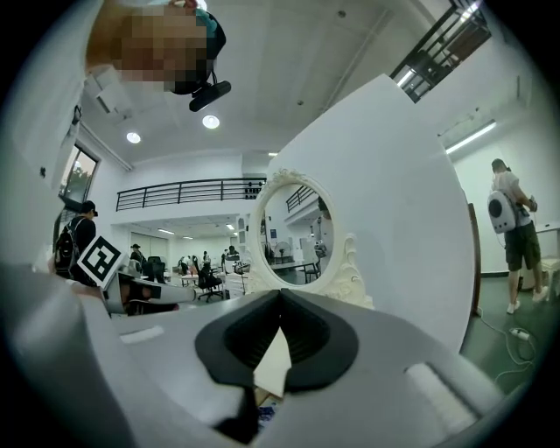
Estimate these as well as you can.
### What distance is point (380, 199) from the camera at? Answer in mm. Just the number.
638

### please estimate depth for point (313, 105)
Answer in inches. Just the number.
156.3

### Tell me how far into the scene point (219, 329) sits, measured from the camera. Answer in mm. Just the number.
52

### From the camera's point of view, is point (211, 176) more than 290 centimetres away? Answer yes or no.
yes

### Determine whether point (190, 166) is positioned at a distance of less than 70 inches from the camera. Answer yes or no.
no

